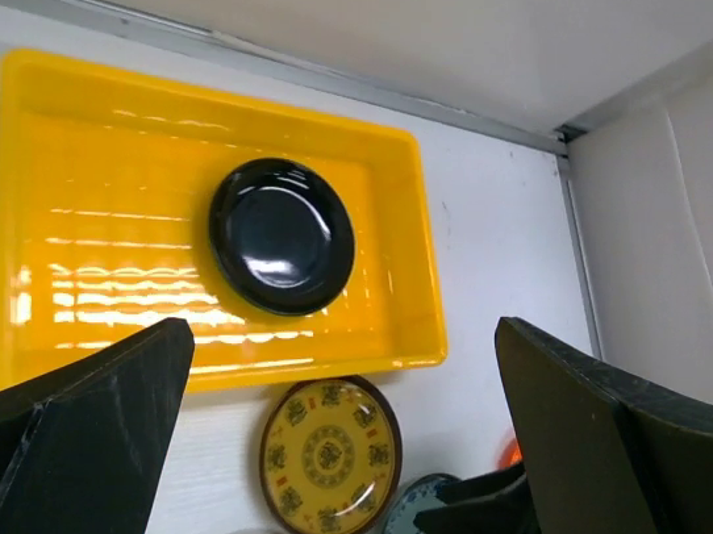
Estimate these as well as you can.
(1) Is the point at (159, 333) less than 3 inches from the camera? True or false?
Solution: False.
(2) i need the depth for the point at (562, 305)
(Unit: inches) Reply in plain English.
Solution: Looks like 29 inches.
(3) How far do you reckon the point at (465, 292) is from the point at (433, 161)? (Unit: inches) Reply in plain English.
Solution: Looks like 7 inches.
